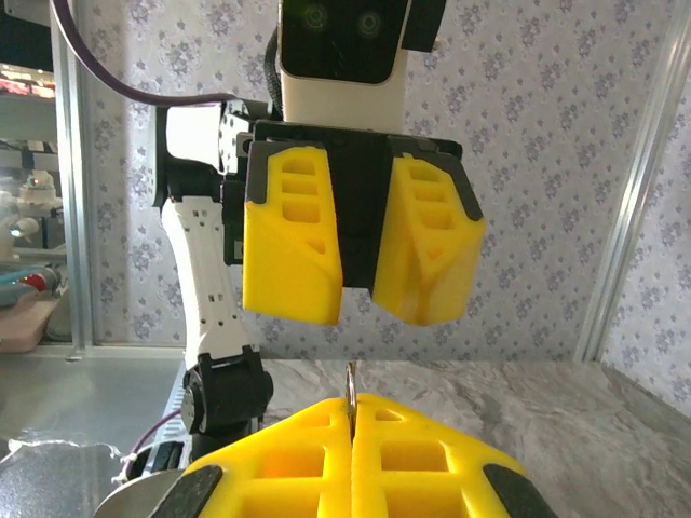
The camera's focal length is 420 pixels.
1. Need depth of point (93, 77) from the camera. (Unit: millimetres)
636 millimeters
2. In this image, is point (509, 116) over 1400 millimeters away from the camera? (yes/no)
No
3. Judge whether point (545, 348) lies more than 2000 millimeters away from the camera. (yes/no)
No
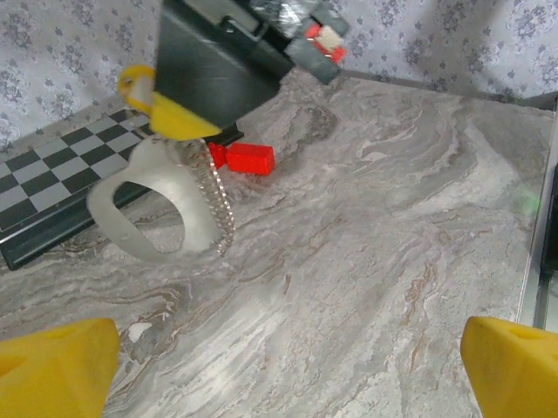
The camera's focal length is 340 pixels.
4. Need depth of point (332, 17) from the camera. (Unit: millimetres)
122 millimeters
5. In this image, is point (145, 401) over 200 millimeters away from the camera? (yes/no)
Yes
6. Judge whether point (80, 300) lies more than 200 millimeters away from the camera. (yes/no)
Yes
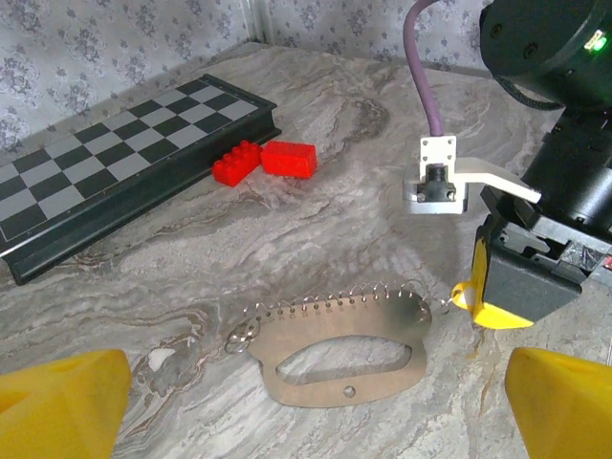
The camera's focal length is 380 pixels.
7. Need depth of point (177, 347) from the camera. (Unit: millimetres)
310 millimeters
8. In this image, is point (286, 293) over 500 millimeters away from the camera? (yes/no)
No
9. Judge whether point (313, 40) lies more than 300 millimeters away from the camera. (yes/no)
Yes
